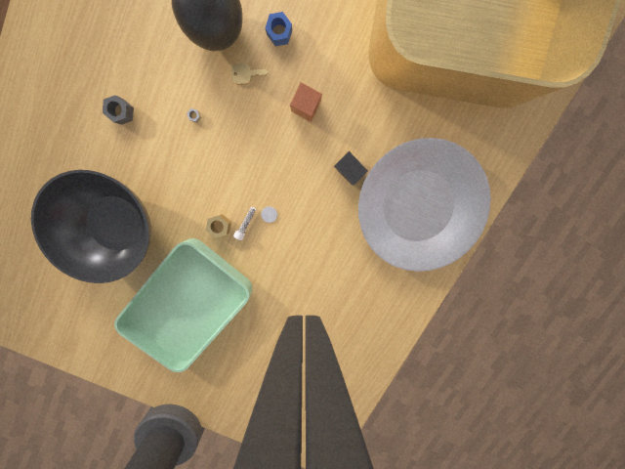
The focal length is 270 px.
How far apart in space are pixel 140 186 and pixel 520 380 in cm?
187.2

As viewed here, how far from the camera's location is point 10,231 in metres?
0.339

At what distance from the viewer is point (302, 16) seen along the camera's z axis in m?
0.300

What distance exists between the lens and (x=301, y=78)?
31.2cm

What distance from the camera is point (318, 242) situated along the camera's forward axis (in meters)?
0.349

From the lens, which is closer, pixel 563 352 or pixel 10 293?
pixel 10 293

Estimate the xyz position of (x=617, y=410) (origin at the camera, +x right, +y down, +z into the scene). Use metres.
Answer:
(1.645, 0.950, 1.439)

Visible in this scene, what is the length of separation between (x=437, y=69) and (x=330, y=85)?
11.6cm

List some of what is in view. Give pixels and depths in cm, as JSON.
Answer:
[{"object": "tray", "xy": [184, 305], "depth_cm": 35.9}, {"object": "block", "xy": [351, 168], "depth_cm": 31.1}, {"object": "plate", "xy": [424, 204], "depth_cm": 33.8}, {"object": "coin", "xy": [269, 214], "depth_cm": 33.9}, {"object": "bolt", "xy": [245, 223], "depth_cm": 33.3}, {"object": "nut", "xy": [212, 229], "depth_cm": 33.4}]

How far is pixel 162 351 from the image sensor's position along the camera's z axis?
1.202 ft

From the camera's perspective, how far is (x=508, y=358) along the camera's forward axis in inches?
53.88

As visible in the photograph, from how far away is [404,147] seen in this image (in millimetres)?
309

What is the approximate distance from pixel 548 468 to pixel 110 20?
8.224ft

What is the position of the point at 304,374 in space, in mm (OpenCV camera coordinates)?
(-12, 202, 385)

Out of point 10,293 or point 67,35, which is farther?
point 10,293

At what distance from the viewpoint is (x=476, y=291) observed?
1.298 meters

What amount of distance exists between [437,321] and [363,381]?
1.107m
